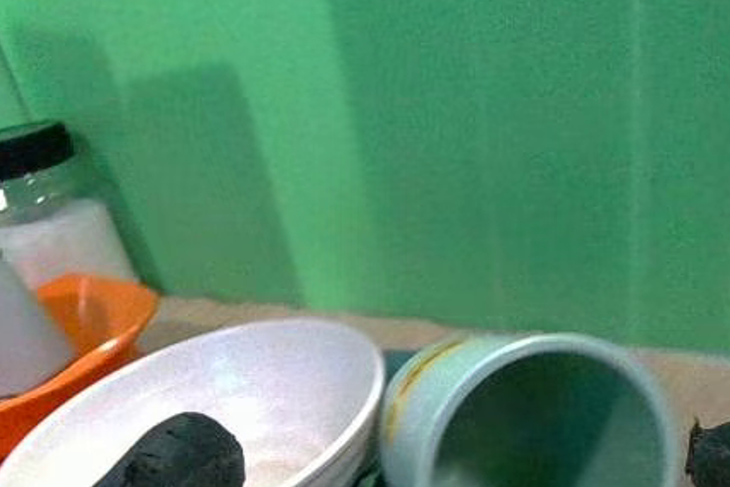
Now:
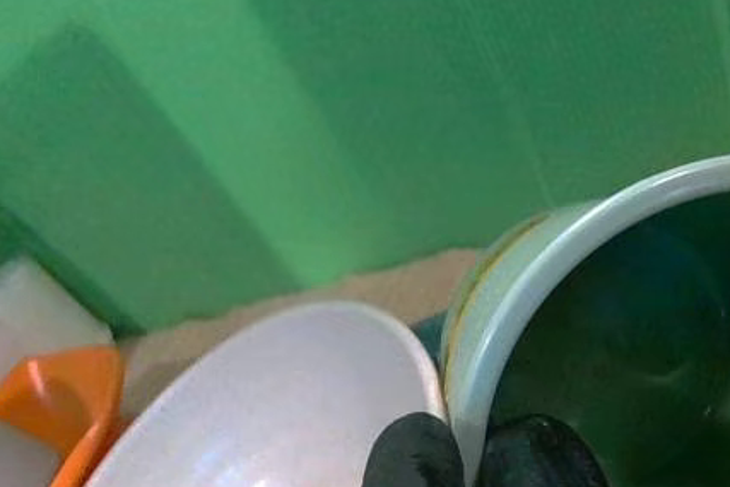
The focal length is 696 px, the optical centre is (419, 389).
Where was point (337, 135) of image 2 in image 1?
[373, 210]
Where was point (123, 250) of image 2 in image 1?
[181, 226]
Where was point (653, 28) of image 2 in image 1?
[591, 227]
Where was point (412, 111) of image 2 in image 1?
[429, 216]
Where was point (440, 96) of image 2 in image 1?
[450, 213]
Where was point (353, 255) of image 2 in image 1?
[351, 296]
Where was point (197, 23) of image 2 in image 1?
[309, 101]
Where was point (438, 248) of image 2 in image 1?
[413, 314]
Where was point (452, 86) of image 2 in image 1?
[460, 210]
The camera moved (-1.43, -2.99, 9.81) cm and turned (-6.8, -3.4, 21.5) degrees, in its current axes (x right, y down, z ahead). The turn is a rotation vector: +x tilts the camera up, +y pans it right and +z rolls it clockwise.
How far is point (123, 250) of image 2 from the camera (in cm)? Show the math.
In image 1: (181, 226)
Lens distortion: small
Without the rotation = (181, 226) rotated by (6.8, 3.4, -21.5) degrees = (161, 236)
Shift in x = 161 - 123 = 38 px
Pixels from centre = 161 - 419 = -258 px
Depth = (focal length * move right - pixels from centre * move ahead) / shift = (696 * (-1.43) - (-258) * 9.81) / 38 = (-995.28 - (-2530.98)) / 38 = 1535.7 / 38 = 40.4 cm
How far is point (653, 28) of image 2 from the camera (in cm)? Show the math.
In image 1: (591, 227)
Lens distortion: small
Without the rotation = (591, 227) rotated by (6.8, 3.4, -21.5) degrees = (551, 72)
Shift in x = 551 - 653 = -102 px
Pixels from centre = 551 - 419 = 132 px
Depth = (focal length * move right - pixels from centre * move ahead) / shift = (696 * (-1.43) - 132 * 9.81) / (-102) = (-995.28 - 1294.92) / (-102) = -2290.2 / (-102) = 22.5 cm
